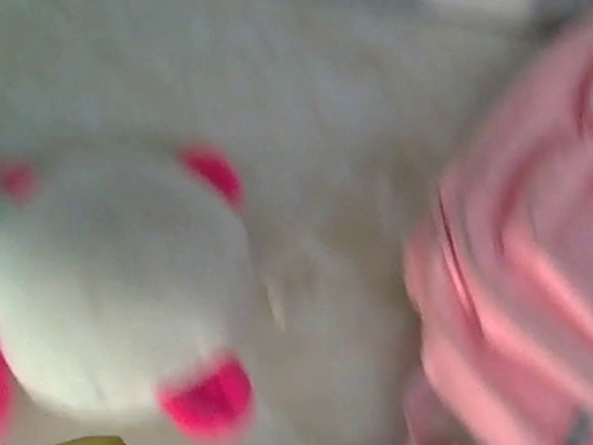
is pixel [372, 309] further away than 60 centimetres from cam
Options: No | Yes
No

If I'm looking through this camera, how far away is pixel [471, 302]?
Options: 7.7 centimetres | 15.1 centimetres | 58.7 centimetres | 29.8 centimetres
29.8 centimetres

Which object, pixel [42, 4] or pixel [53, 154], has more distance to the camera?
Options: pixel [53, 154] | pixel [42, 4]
pixel [42, 4]

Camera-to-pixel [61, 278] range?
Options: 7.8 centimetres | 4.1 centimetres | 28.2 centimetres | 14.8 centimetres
28.2 centimetres

